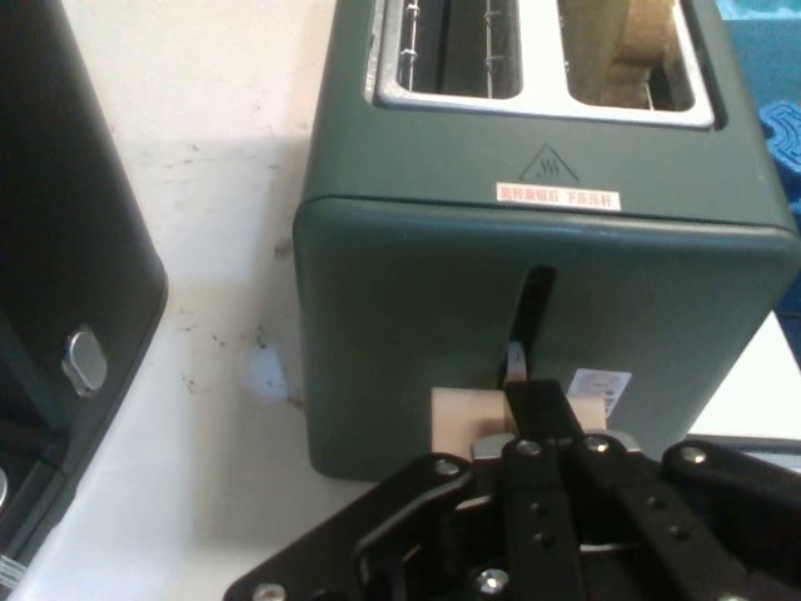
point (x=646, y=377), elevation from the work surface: 9.7 cm
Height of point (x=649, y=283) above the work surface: 14.0 cm
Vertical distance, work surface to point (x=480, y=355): 10.2 cm
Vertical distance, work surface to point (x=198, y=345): 0.0 cm
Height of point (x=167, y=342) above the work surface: 0.0 cm
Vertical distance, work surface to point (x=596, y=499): 16.6 cm
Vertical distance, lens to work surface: 28.6 cm
